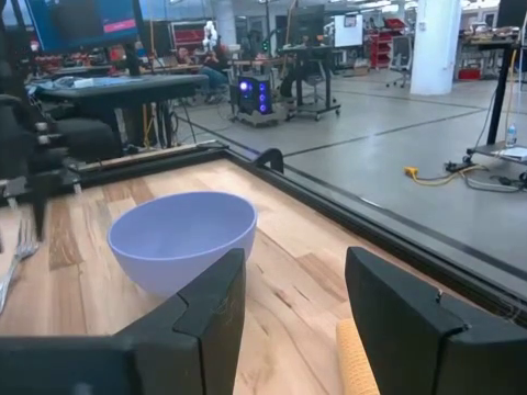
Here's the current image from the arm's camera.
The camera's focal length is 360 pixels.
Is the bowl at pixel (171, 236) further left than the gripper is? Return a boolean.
true
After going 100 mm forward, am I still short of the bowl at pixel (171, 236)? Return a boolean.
true
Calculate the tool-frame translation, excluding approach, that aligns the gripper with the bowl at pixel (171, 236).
117 mm left, 131 mm down
